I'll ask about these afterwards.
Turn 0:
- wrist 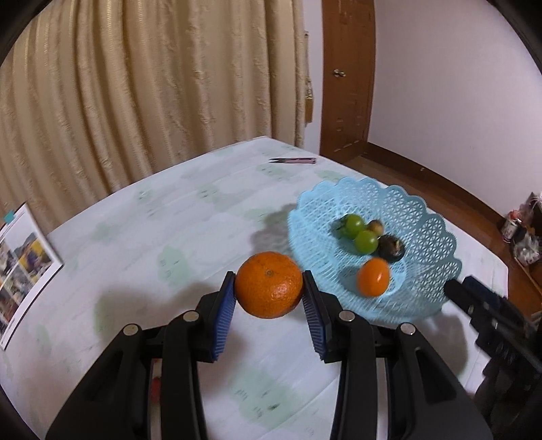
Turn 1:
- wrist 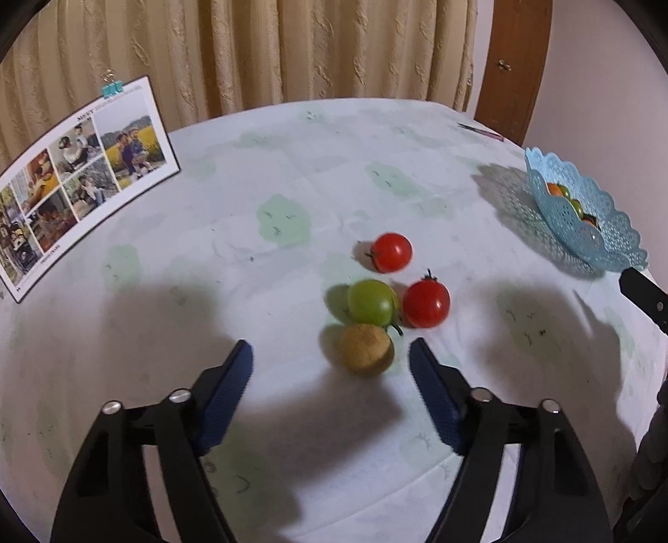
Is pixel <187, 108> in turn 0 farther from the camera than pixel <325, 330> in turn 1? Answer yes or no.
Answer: Yes.
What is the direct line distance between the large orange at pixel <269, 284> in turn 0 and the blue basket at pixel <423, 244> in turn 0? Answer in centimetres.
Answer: 24.3 cm.
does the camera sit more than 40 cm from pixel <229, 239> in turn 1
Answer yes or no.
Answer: No.
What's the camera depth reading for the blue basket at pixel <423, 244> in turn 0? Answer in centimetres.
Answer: 22.3 cm.
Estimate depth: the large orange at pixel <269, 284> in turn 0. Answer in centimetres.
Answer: 10.0 cm.
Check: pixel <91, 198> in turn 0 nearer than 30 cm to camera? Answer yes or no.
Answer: No.
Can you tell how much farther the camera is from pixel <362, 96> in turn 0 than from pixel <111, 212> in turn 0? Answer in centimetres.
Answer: 138.4 cm.
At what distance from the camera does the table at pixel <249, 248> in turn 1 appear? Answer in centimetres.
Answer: 18.9 cm.
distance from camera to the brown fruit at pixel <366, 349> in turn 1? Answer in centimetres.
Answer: 11.9 cm.
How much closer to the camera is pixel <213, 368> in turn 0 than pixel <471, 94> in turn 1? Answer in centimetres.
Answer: 93.5 cm.
